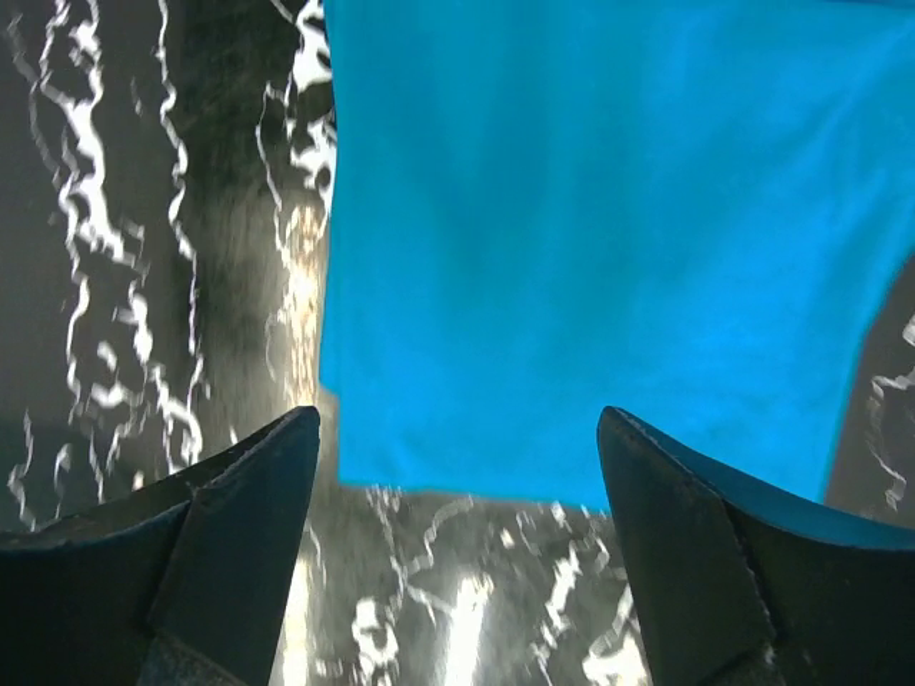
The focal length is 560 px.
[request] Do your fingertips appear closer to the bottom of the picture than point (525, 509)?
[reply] No.
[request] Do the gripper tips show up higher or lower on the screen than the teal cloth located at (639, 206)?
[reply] Lower.
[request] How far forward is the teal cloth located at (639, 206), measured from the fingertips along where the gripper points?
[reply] 9.1 centimeters.
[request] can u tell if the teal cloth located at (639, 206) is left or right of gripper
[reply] Right.
